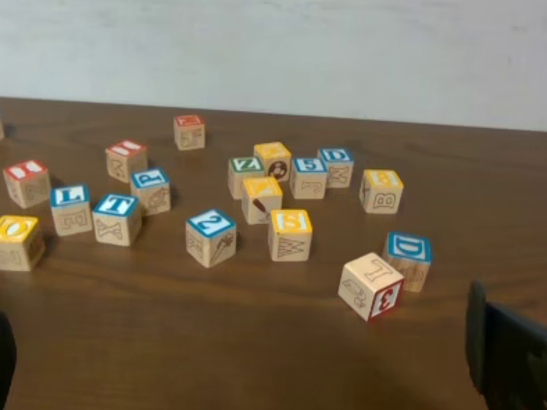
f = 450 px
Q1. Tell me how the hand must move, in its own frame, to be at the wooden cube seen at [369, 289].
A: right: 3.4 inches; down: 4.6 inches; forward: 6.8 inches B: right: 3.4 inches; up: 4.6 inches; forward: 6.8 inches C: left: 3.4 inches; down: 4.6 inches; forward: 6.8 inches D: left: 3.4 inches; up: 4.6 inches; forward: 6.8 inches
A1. A

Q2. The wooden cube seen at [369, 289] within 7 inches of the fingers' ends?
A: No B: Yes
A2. A

